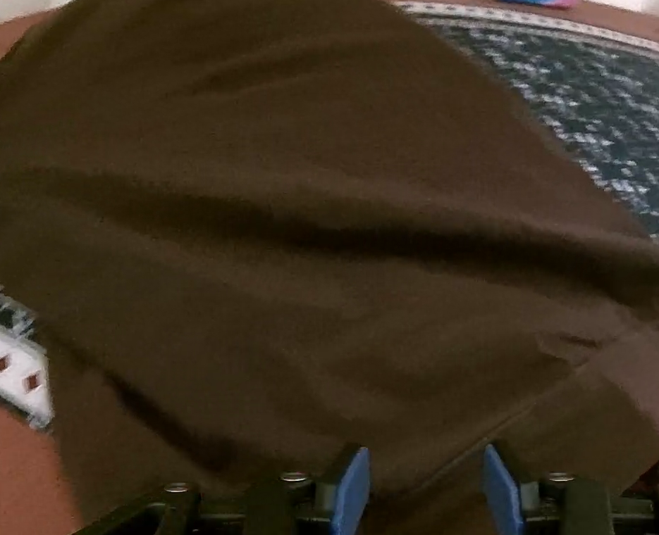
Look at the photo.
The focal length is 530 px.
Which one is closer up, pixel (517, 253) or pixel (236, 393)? Pixel (236, 393)
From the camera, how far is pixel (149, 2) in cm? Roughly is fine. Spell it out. Thirty-five centimetres
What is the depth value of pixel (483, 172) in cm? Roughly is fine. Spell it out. Thirty centimetres
